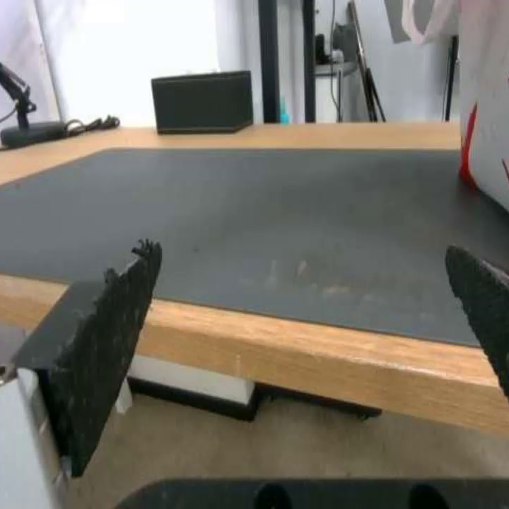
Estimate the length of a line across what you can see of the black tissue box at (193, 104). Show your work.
True size: about 22.8 cm
Endpoints: (154, 108), (252, 100)
Size in the image = sqrt((252 - 154)^2 + (108 - 100)^2) = 98 px
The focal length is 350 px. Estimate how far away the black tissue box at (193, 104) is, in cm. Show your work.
Distance from the camera = focal length * true size / size in the image = 350 * 22.8 / 98 = 81.4 cm
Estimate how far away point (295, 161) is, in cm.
51.9
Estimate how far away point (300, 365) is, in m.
0.206
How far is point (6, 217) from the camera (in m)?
0.409
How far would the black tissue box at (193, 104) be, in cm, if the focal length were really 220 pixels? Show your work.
Distance from the camera = focal length * true size / size in the image = 220 * 22.8 / 98 = 51.2 cm
